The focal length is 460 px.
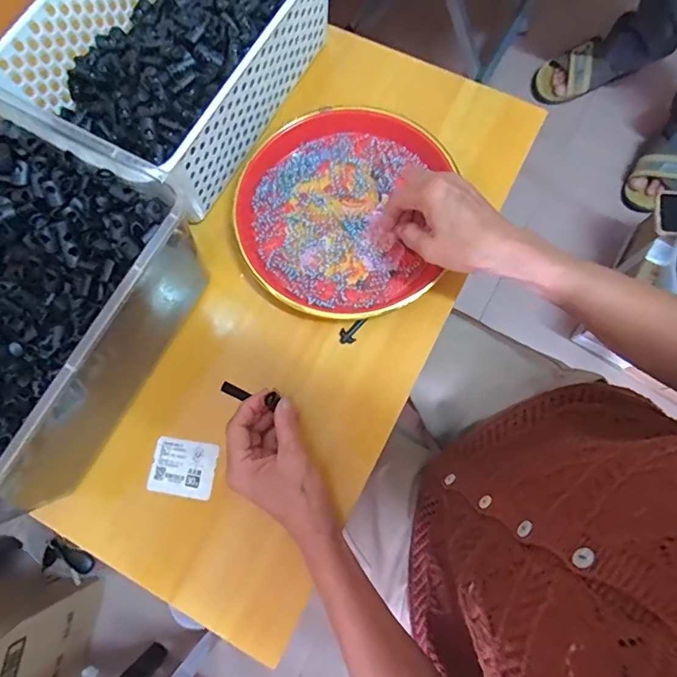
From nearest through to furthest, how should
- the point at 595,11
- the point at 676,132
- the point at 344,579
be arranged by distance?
the point at 344,579 → the point at 676,132 → the point at 595,11

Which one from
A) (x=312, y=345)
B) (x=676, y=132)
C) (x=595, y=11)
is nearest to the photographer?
(x=312, y=345)

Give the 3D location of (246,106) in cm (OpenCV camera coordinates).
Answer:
(-8.7, -21.7, 43.5)

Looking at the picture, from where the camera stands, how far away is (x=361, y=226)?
46.7cm

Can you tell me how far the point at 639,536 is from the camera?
0.759 ft

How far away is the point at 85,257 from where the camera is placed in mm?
375

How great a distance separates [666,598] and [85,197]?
450mm

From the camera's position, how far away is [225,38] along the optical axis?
0.461 m

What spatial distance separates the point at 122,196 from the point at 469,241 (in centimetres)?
27.4

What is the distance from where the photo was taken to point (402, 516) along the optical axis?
1.516 feet

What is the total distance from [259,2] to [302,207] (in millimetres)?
214

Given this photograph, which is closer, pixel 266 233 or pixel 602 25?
pixel 266 233

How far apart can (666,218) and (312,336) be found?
2.398 ft

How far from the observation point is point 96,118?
46.7 cm

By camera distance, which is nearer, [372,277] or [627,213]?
[372,277]

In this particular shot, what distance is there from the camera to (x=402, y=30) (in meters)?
1.136

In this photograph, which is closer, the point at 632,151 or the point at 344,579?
the point at 344,579

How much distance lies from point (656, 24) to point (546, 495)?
43.86 inches

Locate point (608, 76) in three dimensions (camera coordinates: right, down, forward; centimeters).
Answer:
(61.1, -59.3, 105.2)

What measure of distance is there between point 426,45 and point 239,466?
1.162m

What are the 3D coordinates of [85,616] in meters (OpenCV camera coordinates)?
(-0.462, 0.509, 0.849)

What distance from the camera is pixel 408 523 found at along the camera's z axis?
0.463 meters

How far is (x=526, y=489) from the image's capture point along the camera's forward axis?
1.114 ft
